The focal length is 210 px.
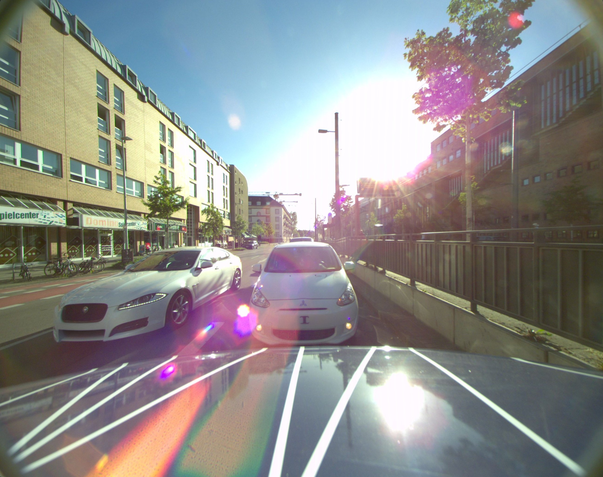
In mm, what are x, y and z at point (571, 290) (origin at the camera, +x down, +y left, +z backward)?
(363, -1974, -1557)

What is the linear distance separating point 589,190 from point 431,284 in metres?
30.5

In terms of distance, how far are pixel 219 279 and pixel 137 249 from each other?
77.3 ft

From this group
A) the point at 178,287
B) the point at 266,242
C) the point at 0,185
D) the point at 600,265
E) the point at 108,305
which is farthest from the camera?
the point at 266,242

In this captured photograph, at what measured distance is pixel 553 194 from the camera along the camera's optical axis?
19284 millimetres

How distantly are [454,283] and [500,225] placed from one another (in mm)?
36454

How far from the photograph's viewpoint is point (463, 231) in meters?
35.8

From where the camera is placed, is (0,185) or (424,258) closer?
(424,258)

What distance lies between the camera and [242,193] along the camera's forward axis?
57693 mm

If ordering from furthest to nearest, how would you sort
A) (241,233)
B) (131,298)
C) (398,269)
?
(241,233), (398,269), (131,298)

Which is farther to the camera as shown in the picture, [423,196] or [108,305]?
[423,196]

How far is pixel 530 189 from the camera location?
25169 millimetres

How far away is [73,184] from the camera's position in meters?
16.1

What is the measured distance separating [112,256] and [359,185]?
23.8 metres

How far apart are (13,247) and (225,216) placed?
34.6 metres

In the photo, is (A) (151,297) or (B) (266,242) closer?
(A) (151,297)

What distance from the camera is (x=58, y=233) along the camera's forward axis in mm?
15683

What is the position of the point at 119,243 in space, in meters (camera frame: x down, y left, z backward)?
(0.32, 18.22, -21.03)

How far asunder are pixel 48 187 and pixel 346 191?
21298mm

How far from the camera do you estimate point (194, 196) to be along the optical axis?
3737 centimetres

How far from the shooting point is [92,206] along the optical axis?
60.2 feet

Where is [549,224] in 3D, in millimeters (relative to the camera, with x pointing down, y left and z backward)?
(-1592, -24754, -21209)

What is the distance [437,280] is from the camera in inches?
123
